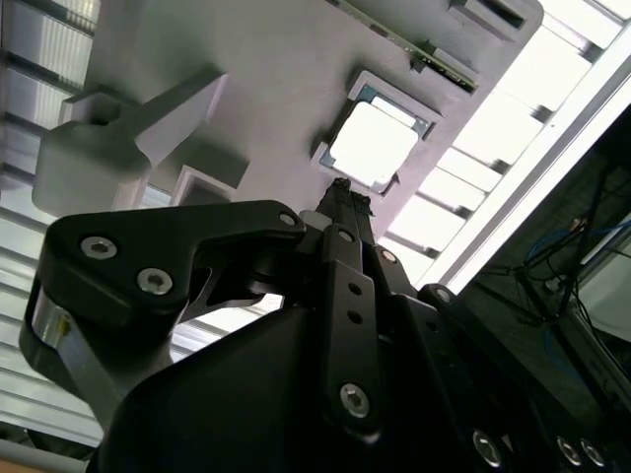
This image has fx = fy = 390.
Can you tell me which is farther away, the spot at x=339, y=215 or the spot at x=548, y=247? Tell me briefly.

I'd go with the spot at x=548, y=247.

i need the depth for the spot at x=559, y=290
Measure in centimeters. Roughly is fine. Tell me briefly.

It's 127cm away.

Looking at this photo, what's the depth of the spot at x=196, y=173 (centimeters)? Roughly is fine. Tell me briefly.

Maybe 22cm.

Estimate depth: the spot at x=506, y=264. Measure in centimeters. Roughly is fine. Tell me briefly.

131cm from the camera.

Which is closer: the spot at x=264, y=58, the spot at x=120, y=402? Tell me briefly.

The nearer one is the spot at x=120, y=402.

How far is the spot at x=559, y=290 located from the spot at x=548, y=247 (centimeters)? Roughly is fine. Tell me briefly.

Best guess: 21cm.

